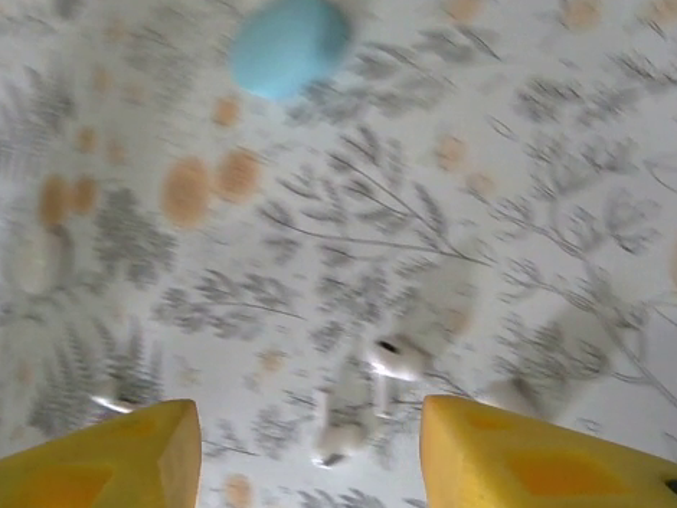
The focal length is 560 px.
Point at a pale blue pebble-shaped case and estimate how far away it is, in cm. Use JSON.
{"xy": [288, 46], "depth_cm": 25.5}
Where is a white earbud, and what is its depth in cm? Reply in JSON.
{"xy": [339, 442], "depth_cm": 23.6}
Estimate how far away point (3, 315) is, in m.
0.446
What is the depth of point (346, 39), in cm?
26.4
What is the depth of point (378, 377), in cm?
23.3
